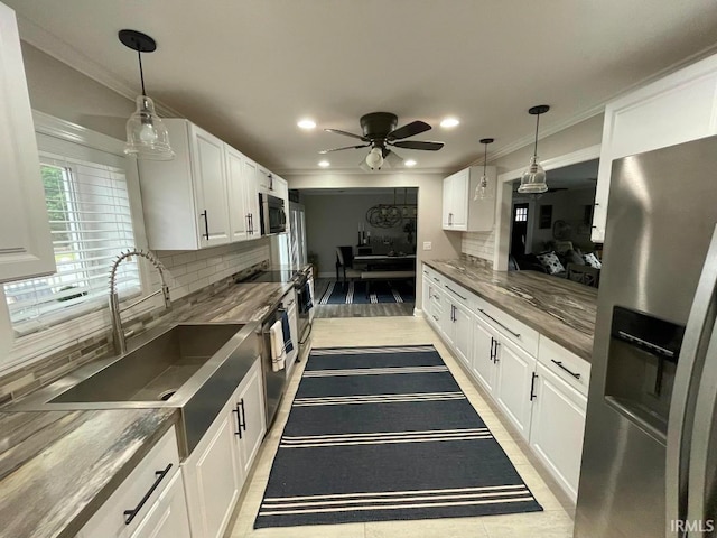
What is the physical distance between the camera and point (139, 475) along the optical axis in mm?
826

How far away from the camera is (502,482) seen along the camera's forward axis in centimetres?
171

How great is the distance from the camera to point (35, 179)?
2.68 ft

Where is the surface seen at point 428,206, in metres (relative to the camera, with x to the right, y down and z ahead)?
(1.10, -0.98, 4.50)

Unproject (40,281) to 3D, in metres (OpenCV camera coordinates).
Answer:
(-1.33, 0.05, 1.20)

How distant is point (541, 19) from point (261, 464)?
277 centimetres

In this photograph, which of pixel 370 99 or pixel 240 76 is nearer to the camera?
pixel 240 76

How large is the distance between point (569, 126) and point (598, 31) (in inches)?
51.1

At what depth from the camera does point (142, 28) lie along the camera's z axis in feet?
3.96

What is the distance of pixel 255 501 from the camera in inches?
63.4

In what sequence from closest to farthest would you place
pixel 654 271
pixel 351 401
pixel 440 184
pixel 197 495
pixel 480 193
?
pixel 654 271
pixel 197 495
pixel 351 401
pixel 480 193
pixel 440 184

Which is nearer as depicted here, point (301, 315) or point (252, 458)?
point (252, 458)

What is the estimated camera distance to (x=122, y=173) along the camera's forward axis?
64.9 inches

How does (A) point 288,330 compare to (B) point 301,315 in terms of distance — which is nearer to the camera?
(A) point 288,330

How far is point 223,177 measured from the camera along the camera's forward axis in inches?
86.0

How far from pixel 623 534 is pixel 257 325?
1897 millimetres

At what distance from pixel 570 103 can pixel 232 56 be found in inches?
87.3

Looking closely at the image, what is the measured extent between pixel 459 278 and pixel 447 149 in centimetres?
149

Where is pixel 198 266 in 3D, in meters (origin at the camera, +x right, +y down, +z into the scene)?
(-1.35, -0.02, 2.42)

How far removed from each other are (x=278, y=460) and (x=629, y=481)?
1800 mm

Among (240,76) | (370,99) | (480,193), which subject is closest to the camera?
(240,76)

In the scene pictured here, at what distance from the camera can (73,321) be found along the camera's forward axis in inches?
52.4

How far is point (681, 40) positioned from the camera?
52.9 inches
